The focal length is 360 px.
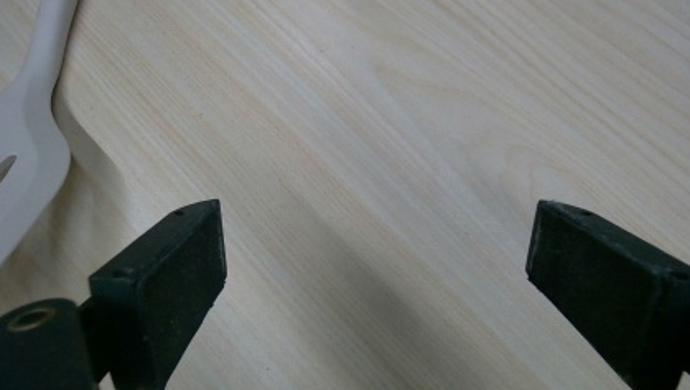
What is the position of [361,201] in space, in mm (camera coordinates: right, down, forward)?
(7, 3, 161)

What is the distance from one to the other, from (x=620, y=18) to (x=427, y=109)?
0.118 meters

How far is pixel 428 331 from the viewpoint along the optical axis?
14.8 cm

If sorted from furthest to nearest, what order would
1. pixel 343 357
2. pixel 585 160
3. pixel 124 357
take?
pixel 585 160 > pixel 343 357 > pixel 124 357

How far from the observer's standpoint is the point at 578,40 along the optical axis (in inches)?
7.19

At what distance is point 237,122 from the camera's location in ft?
0.554

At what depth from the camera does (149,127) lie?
168 millimetres

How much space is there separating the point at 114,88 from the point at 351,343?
0.163 metres

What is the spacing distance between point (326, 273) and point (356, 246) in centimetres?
1.7

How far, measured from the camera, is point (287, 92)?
173 millimetres

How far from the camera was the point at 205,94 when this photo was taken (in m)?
0.172

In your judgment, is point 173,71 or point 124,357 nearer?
point 124,357

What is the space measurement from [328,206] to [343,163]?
21mm

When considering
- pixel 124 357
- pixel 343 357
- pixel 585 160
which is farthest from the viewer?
pixel 585 160

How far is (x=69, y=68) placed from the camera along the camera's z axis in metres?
0.175

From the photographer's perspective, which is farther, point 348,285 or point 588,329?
point 348,285

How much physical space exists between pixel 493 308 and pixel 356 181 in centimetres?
8.0

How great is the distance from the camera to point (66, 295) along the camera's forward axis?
149 millimetres

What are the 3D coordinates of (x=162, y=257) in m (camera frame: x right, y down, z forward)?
(-0.034, 0.012, 0.066)

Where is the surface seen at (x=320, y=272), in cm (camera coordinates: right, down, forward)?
(-1.1, 3.3, 15.3)

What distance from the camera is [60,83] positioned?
0.567ft

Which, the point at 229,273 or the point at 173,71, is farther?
the point at 173,71

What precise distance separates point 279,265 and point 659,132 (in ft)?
0.626
